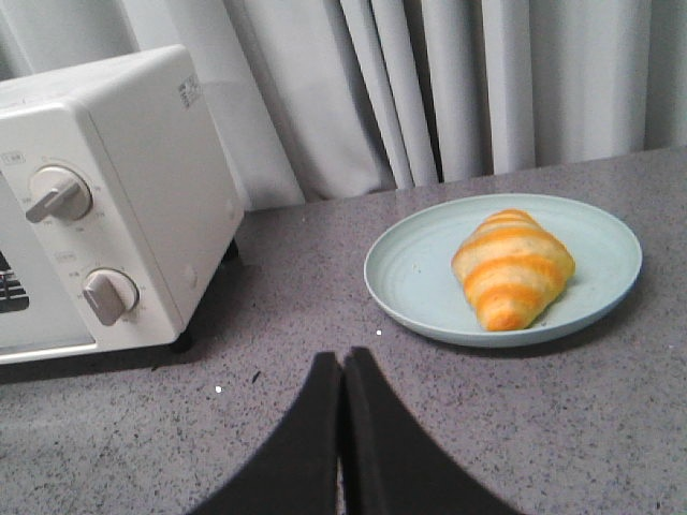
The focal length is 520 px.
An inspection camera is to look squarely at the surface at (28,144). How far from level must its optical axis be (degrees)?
1°
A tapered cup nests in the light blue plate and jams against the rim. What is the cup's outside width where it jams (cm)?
19.7 cm
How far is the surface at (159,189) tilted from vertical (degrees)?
0°
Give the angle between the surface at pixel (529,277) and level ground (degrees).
41°
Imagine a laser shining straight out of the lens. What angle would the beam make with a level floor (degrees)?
29°
